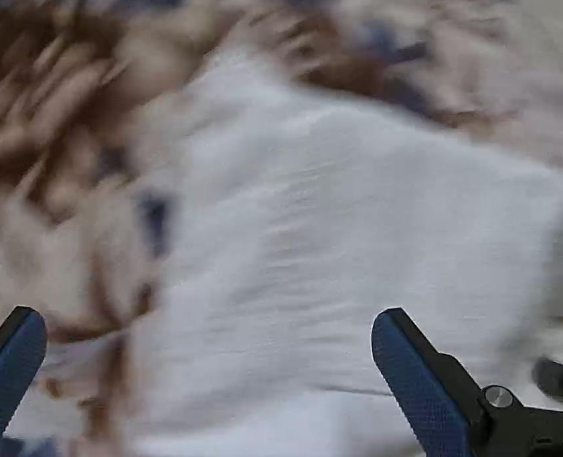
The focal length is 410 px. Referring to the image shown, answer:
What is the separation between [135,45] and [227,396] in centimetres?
20.6

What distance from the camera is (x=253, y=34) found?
0.773 feet

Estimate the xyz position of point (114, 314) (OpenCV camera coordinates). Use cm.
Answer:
(-8.3, 4.6, 19.3)

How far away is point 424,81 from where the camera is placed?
0.279 m

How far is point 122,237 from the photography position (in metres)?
0.198

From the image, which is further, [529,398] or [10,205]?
[529,398]

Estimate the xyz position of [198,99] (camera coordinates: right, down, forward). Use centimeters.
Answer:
(-4.5, -7.2, 21.7)

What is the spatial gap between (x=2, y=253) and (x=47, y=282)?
3.0 centimetres

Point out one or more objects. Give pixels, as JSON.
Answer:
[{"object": "pants", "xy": [335, 260]}]

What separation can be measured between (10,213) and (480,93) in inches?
13.87

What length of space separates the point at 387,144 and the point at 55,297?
0.210 meters

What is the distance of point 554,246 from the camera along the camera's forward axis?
1.011 feet

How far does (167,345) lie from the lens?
0.651 feet

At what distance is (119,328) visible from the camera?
0.193 m

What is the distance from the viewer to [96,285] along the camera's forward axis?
0.627 feet

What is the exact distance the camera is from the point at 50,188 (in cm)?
18.8

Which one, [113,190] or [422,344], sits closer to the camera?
[422,344]
